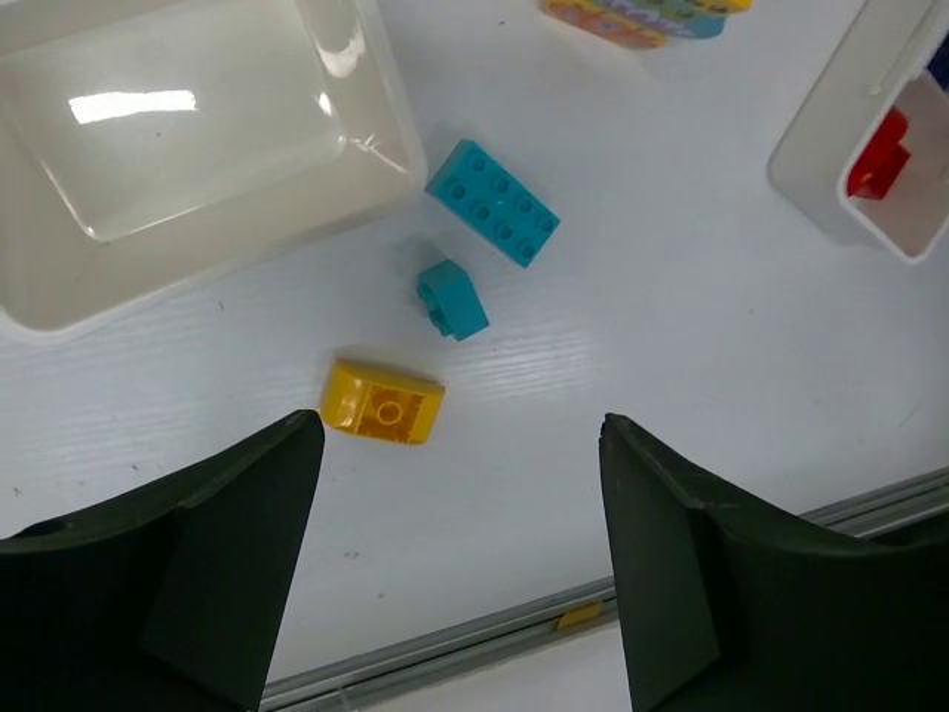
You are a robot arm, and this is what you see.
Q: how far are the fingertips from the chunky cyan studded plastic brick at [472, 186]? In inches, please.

6.5 in.

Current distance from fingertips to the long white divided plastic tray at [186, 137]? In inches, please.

7.5 in.

